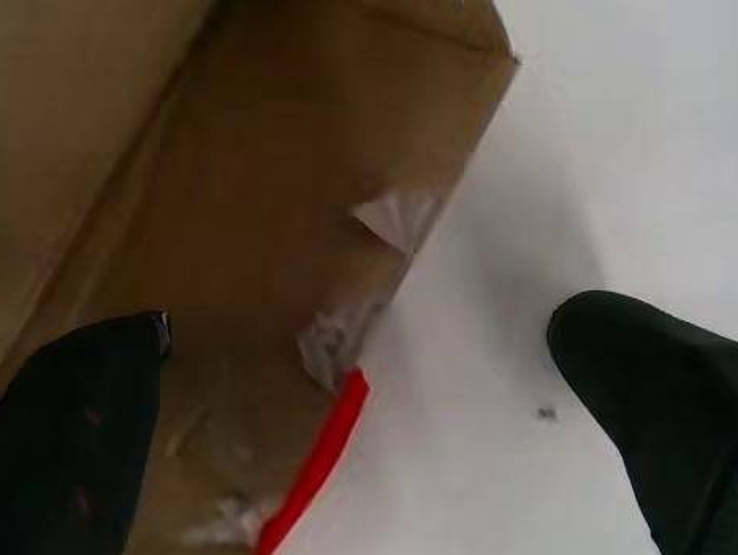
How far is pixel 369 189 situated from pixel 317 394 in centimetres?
3.4

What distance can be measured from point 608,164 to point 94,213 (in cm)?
9.3

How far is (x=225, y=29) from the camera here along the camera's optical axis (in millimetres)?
113

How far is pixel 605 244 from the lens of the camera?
112mm

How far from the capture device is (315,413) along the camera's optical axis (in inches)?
3.79

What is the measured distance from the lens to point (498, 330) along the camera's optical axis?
4.38 inches

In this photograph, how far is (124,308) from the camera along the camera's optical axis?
107mm

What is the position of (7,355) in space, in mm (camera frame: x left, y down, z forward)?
(65, 14, 109)

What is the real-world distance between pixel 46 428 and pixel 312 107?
0.07 m

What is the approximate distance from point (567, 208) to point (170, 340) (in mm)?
72

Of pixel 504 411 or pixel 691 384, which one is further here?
pixel 504 411

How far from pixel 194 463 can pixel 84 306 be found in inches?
1.38

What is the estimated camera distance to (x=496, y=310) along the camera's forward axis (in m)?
0.11

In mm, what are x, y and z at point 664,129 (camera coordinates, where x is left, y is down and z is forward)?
(-54, -27, 114)

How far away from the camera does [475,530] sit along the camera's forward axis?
4.20 inches

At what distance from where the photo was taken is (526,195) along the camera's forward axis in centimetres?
11.3

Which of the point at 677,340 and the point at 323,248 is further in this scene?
the point at 323,248

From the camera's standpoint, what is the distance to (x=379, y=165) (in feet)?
0.33

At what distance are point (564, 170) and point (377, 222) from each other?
0.04m

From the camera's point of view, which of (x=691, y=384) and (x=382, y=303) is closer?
(x=691, y=384)

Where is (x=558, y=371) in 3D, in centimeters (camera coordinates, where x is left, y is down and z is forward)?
(-3.3, 1.7, 11.1)
